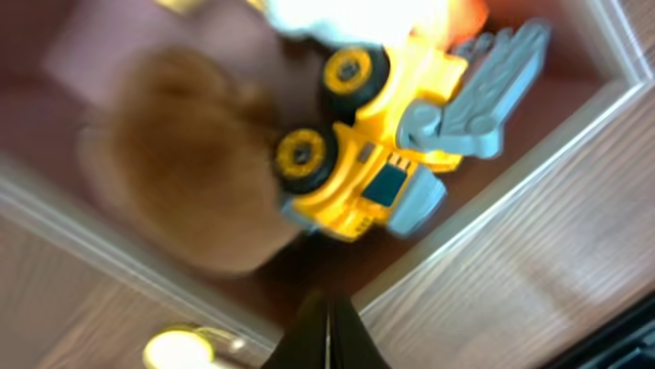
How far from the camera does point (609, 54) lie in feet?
0.389

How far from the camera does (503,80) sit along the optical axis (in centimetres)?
13.7

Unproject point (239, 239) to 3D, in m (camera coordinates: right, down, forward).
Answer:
(-0.041, 0.024, 0.151)

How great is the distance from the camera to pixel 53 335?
0.888ft

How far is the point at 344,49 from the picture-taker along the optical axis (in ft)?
0.487

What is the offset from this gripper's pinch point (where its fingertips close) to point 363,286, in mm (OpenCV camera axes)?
(18, 16, 68)

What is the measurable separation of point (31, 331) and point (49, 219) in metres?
0.220

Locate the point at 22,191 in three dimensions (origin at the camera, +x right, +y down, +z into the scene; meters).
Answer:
(-0.115, 0.002, 0.123)

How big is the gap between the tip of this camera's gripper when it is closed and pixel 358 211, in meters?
0.059

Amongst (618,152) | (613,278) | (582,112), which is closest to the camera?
(582,112)

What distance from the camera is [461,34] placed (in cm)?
15.3

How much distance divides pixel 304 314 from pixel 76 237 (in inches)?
4.35

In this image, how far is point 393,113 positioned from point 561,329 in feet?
1.007

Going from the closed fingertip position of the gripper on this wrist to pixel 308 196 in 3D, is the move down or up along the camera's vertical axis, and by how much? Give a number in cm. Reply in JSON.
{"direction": "up", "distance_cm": 2.9}

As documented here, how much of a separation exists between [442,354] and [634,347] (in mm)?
177

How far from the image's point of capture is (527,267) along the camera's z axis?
0.277 metres

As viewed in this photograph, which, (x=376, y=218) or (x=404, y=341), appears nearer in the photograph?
(x=376, y=218)

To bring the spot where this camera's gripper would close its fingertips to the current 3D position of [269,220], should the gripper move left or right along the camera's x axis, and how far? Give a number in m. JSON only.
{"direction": "left", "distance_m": 0.026}

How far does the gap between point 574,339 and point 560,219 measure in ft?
0.489

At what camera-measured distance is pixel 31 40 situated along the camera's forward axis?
0.503 feet

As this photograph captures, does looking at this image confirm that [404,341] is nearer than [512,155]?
No

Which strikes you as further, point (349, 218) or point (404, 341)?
point (404, 341)

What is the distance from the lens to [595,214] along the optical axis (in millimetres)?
259

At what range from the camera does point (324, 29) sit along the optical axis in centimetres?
13.2

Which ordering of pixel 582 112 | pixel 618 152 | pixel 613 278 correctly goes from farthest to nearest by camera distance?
pixel 613 278
pixel 618 152
pixel 582 112

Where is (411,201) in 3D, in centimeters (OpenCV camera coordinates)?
(3.5, 0.7, 14.0)

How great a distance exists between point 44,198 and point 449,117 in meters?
0.165
